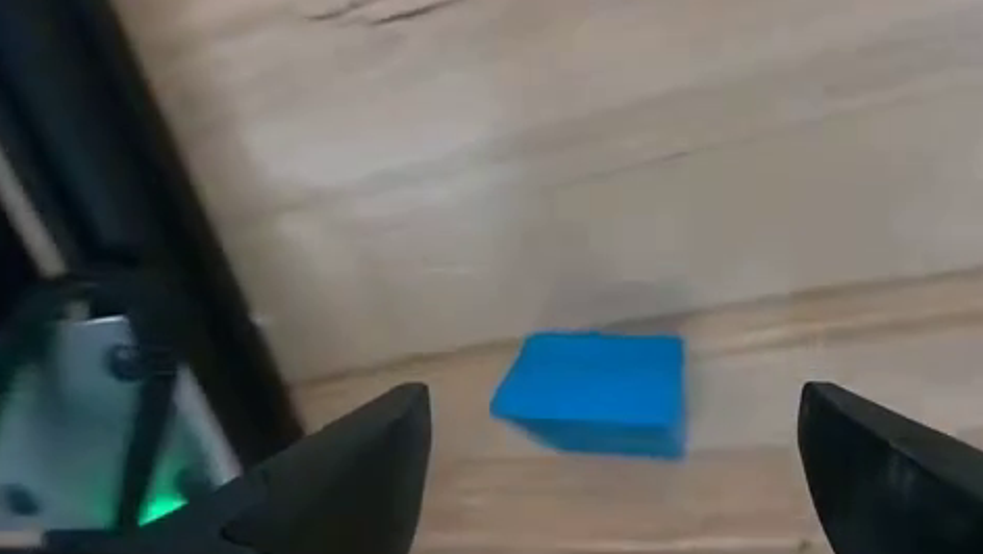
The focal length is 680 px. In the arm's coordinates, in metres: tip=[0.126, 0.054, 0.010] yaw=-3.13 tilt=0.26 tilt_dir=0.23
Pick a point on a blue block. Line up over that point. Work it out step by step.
Blue block: at (596, 392)
Where the gripper would land: (623, 416)
Error right in the picture: about -0.005 m
Error up in the picture: about 0.002 m
Picture right, in the arm's axes = (cos(yaw), sin(yaw)) = (cos(-3.13), sin(-3.13)) = (-1.000, -0.012)
Picture up, in the arm's axes = (-sin(yaw), cos(yaw)) = (0.012, -1.000)
Move = error right * picture right + error up * picture up = -0.005 * (-1.000, -0.012) + 0.002 * (0.012, -1.000) = (0.005, -0.002) m
Target = tip + move = (0.126, 0.054) + (0.005, -0.002) = (0.131, 0.052) m
Length of the move = sqrt(0.005^2 + (-0.002)^2) = 0.005 m
Already lined up (within 0.02 m)? 0.005 < 0.02, so yes
